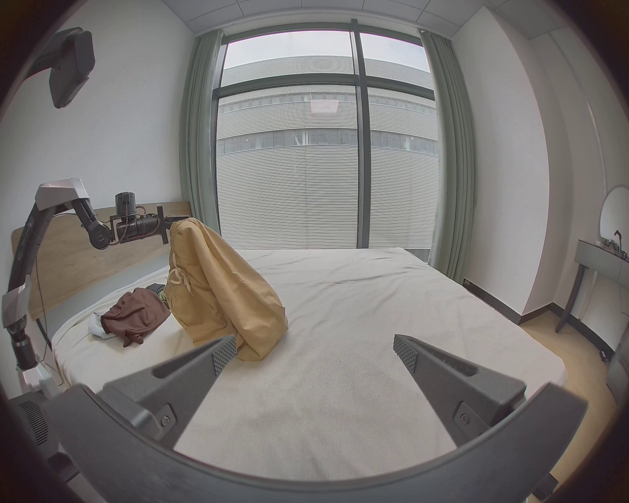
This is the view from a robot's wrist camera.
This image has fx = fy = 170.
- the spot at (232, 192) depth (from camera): 5 ft
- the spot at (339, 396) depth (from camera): 1 ft
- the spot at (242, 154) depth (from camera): 5 ft
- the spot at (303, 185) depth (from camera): 5 ft
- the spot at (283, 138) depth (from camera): 5 ft
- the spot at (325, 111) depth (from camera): 4 ft
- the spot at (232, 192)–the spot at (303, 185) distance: 2 ft
